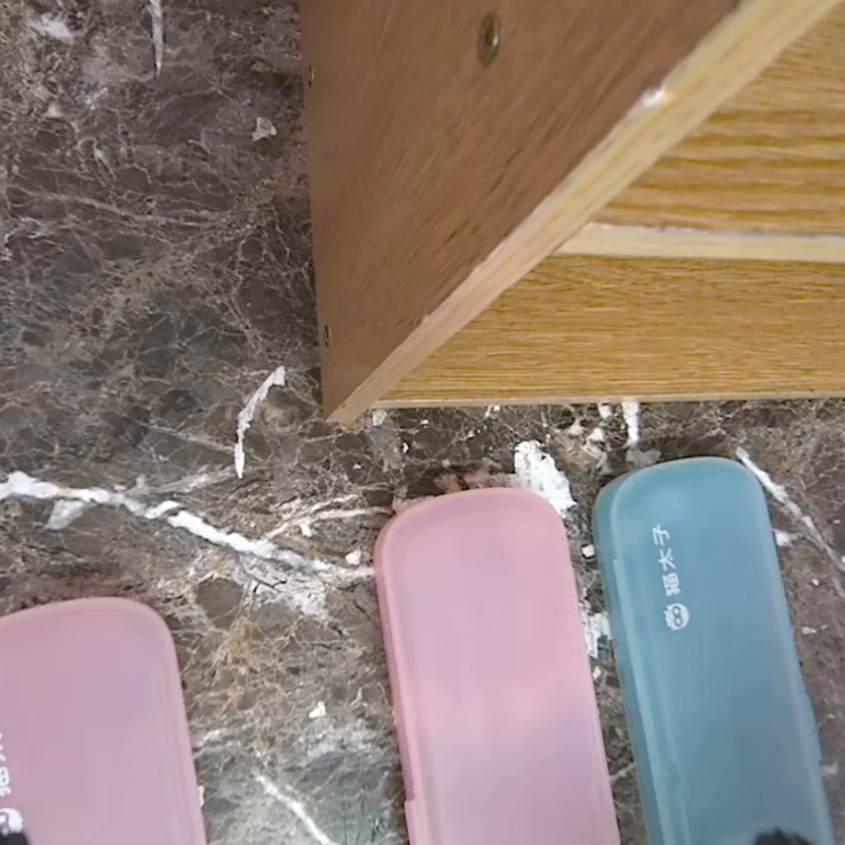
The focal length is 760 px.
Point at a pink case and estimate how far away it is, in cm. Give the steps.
Position in the image: (481, 623)
Edge pixels: (409, 829), (611, 797)
Apparent size = √((611 - 409)² + (829 - 797)²) = 205 px
Real size ≈ 7.7 cm
Depth = focal length × real size / apparent size = 760 × 7.7 / 205 = 28.5 cm
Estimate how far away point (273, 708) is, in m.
0.271
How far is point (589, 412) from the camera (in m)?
0.321
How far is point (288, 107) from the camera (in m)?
0.304
